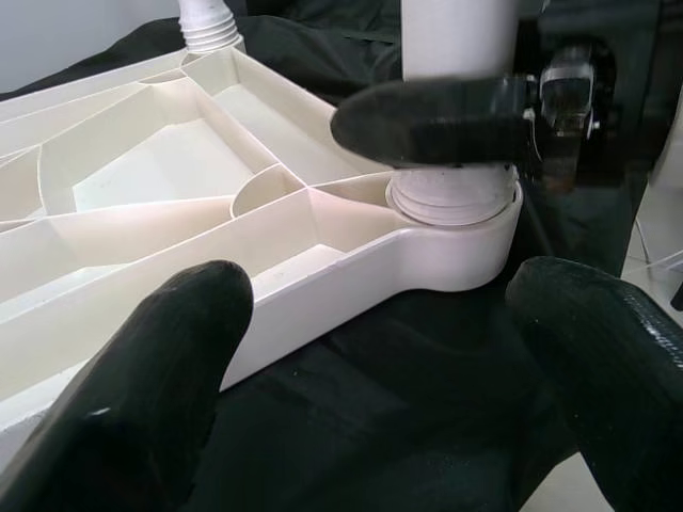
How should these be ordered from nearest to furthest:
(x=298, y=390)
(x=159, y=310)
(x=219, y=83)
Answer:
(x=159, y=310) → (x=298, y=390) → (x=219, y=83)

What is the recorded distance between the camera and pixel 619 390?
0.208 ft

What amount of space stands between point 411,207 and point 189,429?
3.23 inches

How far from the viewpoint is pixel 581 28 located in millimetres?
91

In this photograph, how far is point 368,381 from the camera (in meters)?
0.12

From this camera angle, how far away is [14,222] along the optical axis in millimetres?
145

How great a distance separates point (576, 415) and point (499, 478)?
3.9 centimetres

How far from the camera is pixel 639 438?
60mm

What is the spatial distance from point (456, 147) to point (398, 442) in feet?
0.24

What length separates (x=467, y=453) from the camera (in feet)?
0.35

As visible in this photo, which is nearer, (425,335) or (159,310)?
(159,310)

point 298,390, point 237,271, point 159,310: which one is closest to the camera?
point 159,310

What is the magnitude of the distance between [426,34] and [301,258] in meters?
0.08

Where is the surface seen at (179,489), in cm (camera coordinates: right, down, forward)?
(-2.4, 3.4, 6.3)

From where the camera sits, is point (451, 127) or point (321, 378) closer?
point (451, 127)

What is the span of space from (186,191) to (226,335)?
0.13m

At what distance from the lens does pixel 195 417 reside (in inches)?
2.62

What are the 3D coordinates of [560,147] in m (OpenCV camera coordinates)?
(0.049, -0.025, 0.098)

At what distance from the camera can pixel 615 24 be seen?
0.09 m

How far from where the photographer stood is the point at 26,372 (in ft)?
0.39

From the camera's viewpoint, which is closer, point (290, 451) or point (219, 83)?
point (290, 451)

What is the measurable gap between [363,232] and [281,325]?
0.04 metres

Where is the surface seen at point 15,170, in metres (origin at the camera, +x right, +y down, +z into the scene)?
(-0.138, -0.037, 0.181)
